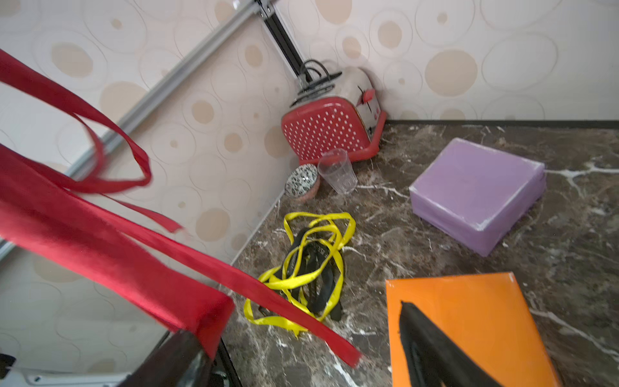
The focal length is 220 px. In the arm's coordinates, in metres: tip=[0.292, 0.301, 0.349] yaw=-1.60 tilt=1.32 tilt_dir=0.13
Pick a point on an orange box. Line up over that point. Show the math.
Orange box: at (469, 322)
Spot straight below the gripper: below the picture
Offset right in the picture ≈ 0.066 m
Offset up in the picture ≈ 0.044 m
Picture right, in the arm's axes = (cos(yaw), sin(yaw)) = (cos(-1.60), sin(-1.60)) = (-0.029, -1.000)
Picture up, in the arm's axes = (-sin(yaw), cos(yaw)) = (1.000, -0.029)
Move = offset right × picture right + offset up × picture up = 0.066 × (-0.029, -1.000) + 0.044 × (1.000, -0.029) = (0.042, -0.067) m
New position = tip + move = (0.292, 0.301) + (0.042, -0.067) = (0.334, 0.234) m
Distance to move = √(0.042² + (-0.067)²) = 0.079 m
Lined up to begin with (within 0.02 m)? 0.079 ≥ 0.02, so no
